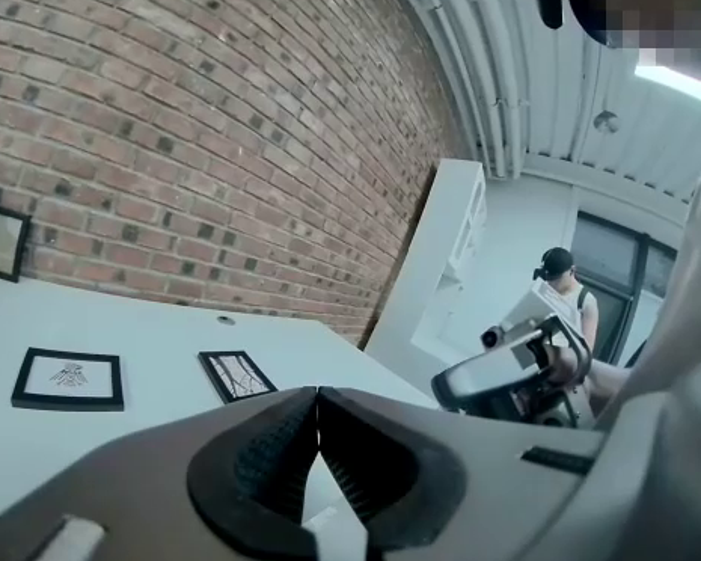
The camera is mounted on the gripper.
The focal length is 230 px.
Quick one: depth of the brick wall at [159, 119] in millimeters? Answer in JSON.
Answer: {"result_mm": 357}
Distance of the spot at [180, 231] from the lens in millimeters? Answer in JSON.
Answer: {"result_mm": 501}
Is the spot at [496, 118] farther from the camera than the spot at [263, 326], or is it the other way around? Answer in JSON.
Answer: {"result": "spot at [496, 118]"}
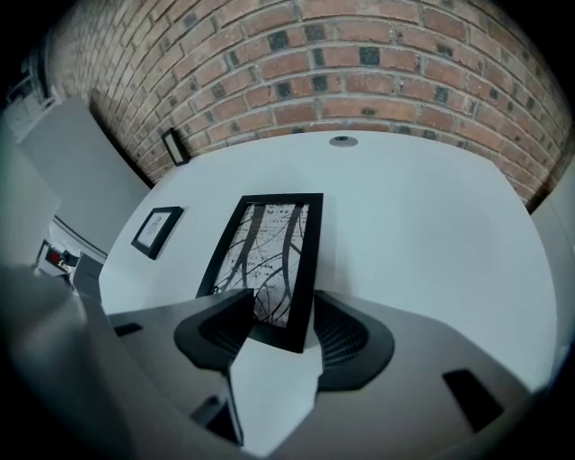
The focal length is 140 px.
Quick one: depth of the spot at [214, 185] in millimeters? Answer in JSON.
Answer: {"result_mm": 265}
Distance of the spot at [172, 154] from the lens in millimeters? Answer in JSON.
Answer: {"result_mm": 449}
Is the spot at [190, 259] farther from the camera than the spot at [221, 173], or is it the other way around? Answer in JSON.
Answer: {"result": "spot at [221, 173]"}
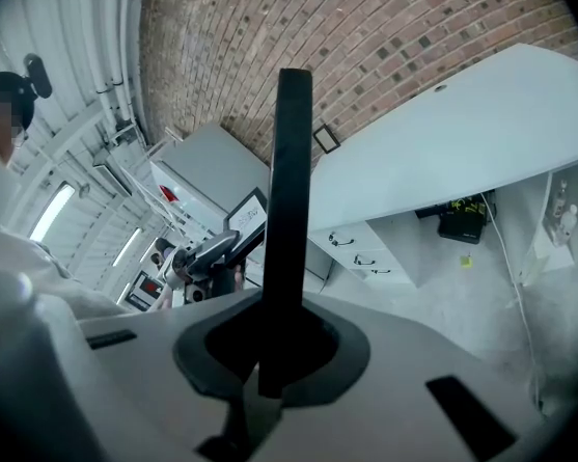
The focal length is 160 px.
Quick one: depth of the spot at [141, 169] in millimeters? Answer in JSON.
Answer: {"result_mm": 1038}
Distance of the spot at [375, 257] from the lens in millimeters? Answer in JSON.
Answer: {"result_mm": 652}
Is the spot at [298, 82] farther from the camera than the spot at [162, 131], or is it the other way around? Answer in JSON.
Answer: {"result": "spot at [162, 131]"}
